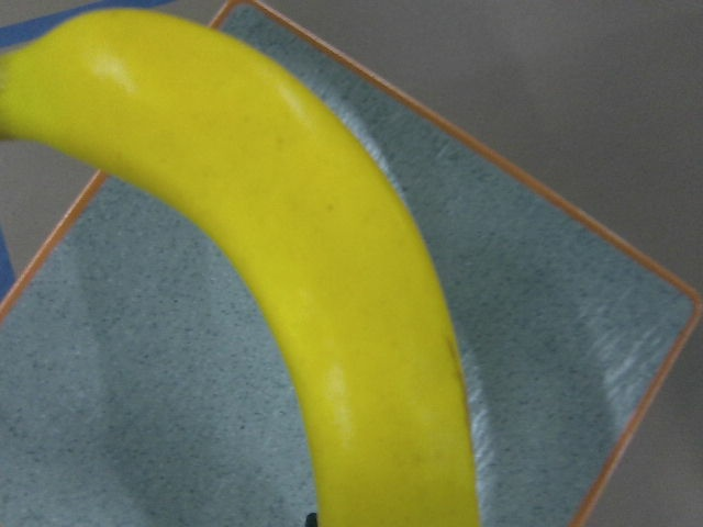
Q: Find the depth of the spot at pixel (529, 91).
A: The z-distance from the camera to the spot at pixel (529, 91) is 26.8 cm.
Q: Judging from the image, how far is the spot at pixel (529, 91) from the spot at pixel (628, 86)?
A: A string stretched from the spot at pixel (529, 91) to the spot at pixel (628, 86) would measure 5.5 cm.
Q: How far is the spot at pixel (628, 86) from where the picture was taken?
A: The camera depth at the spot at pixel (628, 86) is 27.3 cm.
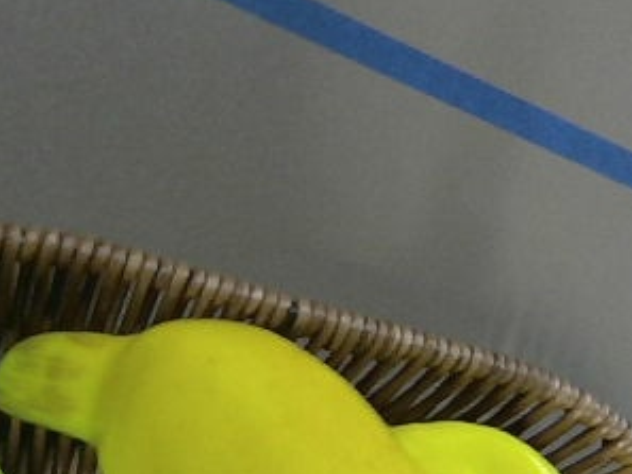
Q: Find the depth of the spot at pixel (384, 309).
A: The z-distance from the camera to the spot at pixel (384, 309) is 27.5 cm.
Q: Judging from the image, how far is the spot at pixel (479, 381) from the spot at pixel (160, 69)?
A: A string stretched from the spot at pixel (479, 381) to the spot at pixel (160, 69) would measure 11.3 cm.
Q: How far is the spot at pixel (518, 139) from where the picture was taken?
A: The camera depth at the spot at pixel (518, 139) is 29.7 cm.
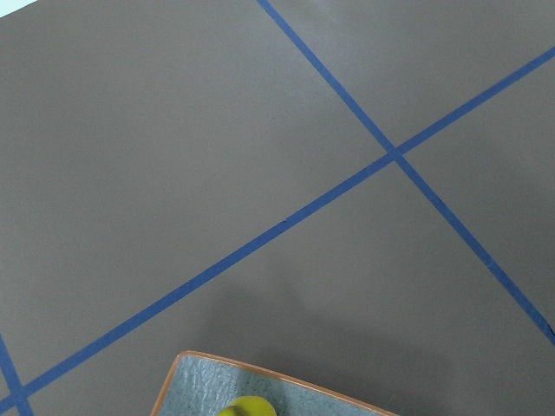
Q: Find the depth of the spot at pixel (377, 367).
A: The z-distance from the camera to the spot at pixel (377, 367) is 34.2 cm.
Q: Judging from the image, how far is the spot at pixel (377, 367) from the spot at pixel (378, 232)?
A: A string stretched from the spot at pixel (377, 367) to the spot at pixel (378, 232) would measure 11.9 cm.
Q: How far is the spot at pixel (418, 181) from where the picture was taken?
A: The camera depth at the spot at pixel (418, 181) is 40.0 cm.
